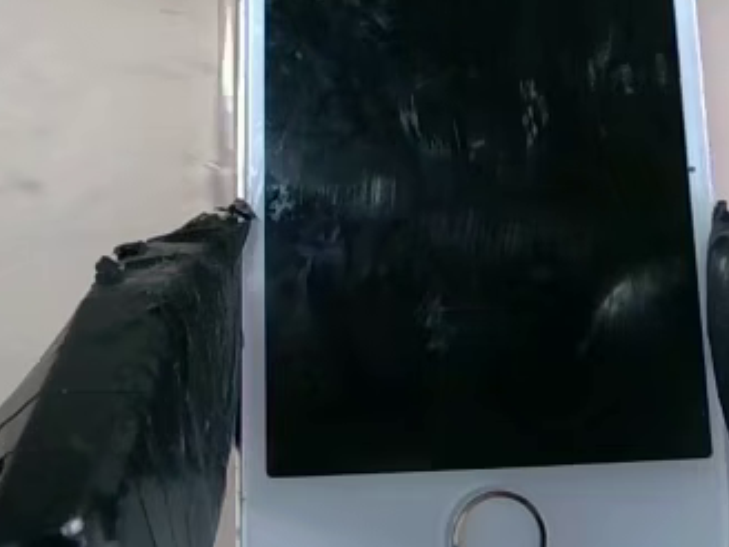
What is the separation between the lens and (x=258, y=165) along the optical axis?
0.328 ft

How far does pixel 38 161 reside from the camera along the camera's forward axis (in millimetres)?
107

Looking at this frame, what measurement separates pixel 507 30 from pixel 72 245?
0.058 metres

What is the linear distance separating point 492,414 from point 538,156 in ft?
0.097

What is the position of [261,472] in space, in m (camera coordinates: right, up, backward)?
(-0.011, -0.021, -0.097)

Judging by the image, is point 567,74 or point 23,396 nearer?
point 23,396

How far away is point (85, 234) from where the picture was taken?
10.7 cm

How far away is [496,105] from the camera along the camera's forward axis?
101 mm

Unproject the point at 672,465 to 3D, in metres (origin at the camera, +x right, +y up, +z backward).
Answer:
(0.034, -0.021, -0.098)

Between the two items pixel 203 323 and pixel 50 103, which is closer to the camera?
pixel 203 323

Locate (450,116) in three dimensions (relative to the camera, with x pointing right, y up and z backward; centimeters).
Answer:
(1.0, 1.8, -10.1)

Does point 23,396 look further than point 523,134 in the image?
No

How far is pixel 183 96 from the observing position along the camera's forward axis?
10.9 centimetres

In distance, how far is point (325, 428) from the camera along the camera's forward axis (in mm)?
98

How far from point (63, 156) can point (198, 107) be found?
1.7 centimetres

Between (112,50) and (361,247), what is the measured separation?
0.041 m

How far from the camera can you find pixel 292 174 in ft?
0.329

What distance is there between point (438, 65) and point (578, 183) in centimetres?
2.1

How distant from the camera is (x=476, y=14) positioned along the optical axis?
10.3 cm

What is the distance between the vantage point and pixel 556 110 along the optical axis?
0.101 metres
